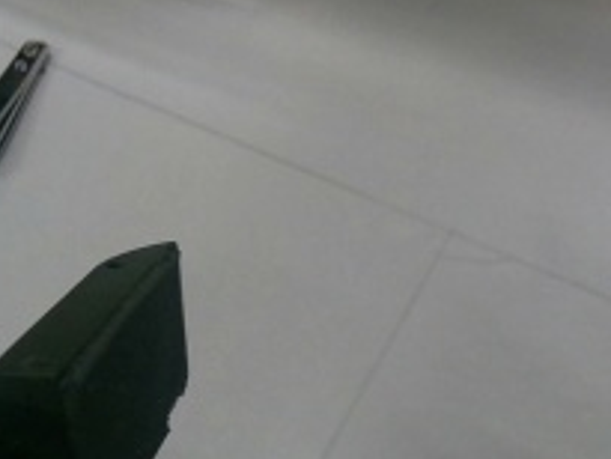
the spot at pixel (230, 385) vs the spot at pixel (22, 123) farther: spot at pixel (22, 123)
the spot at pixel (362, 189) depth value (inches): 7.4
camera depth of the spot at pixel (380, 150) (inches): 7.6
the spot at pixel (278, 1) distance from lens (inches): 9.2
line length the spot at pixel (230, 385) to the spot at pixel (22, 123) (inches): 4.7
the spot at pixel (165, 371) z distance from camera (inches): 3.5
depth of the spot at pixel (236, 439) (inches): 6.2
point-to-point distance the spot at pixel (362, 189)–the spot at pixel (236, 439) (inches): 3.0
